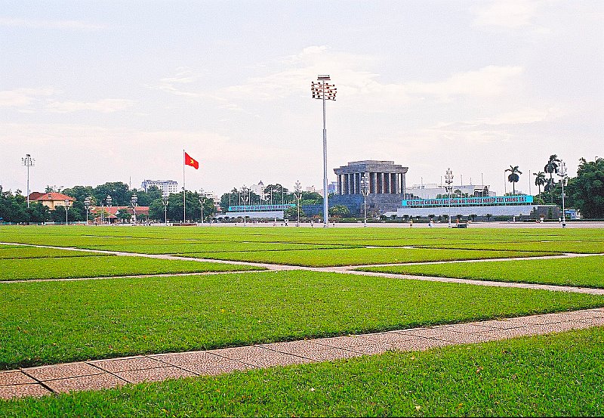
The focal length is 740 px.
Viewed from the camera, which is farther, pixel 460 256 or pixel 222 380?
pixel 460 256

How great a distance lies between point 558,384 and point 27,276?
17610mm

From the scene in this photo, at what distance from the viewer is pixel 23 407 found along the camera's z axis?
7293 millimetres

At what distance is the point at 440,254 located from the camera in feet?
106

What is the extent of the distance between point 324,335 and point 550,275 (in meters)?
11.3

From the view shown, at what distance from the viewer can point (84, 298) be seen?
15945 millimetres

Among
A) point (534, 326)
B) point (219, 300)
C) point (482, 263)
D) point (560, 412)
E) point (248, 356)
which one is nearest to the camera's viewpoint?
point (560, 412)

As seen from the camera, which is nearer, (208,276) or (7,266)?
(208,276)

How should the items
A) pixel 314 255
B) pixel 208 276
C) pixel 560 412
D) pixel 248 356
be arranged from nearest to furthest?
pixel 560 412, pixel 248 356, pixel 208 276, pixel 314 255

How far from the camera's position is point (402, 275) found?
71.2ft

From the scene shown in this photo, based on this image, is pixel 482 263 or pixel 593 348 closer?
pixel 593 348

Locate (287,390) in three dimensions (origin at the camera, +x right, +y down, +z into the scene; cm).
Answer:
(-16, 192, 784)

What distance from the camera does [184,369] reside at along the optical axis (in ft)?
29.7

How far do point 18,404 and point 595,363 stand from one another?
21.4ft

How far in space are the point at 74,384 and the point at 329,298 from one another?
8.00 m

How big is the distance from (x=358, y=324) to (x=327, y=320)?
0.68 m

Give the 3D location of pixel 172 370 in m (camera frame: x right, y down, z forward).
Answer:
(-1.57, 1.95, 9.01)

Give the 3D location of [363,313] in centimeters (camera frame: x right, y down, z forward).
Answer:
(111, 188, 1339)

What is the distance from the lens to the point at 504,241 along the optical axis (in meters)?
46.7

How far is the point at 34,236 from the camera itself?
66375 mm

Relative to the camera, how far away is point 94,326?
12.0 meters

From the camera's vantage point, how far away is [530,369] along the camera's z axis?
341 inches

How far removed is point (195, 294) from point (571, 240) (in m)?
34.7
